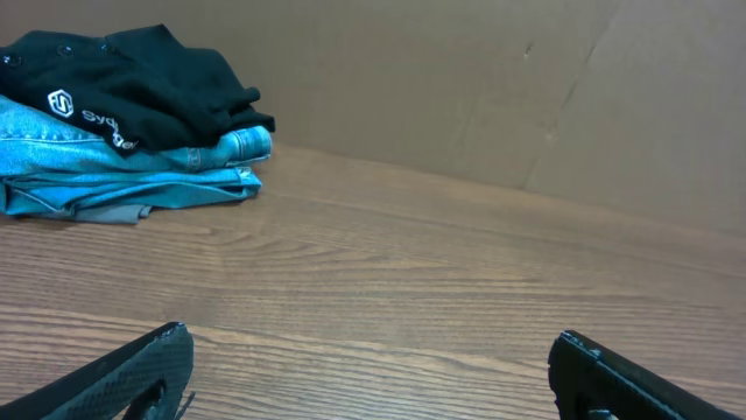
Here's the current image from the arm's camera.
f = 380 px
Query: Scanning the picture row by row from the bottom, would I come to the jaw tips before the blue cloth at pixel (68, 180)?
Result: Yes
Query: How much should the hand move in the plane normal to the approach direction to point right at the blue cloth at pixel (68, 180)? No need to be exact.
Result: 259 millimetres to the left, then 44 millimetres down
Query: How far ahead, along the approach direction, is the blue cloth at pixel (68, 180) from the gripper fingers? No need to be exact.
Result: About 225 millimetres
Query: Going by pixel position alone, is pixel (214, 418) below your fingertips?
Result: Yes
